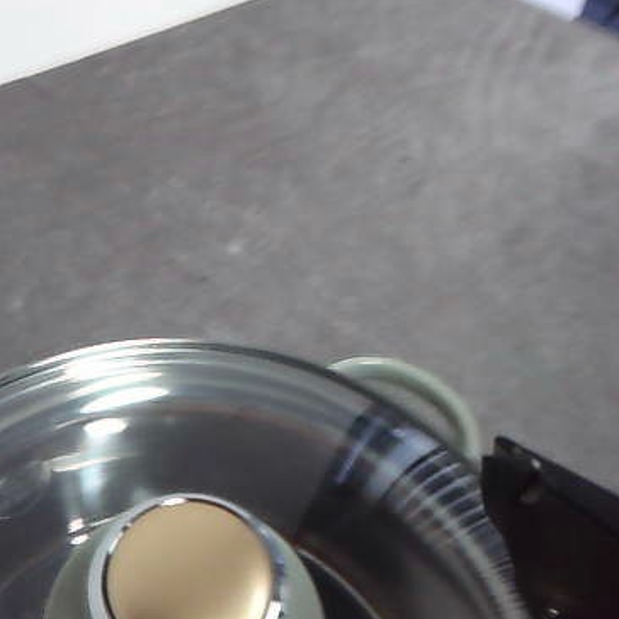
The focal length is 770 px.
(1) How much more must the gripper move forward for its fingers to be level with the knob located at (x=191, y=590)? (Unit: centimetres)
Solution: 2.9 cm.
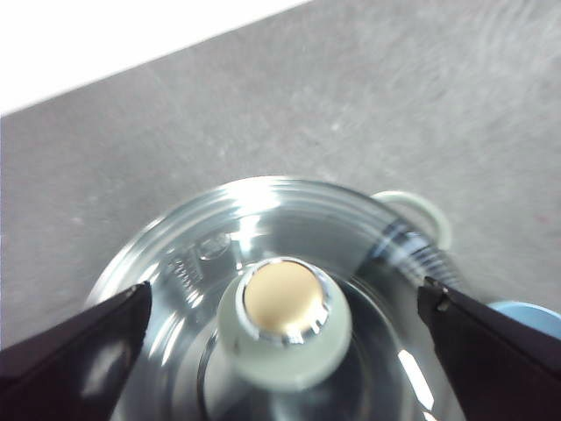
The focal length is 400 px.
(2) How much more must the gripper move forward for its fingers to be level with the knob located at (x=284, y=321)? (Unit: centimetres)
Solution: 4.0 cm.
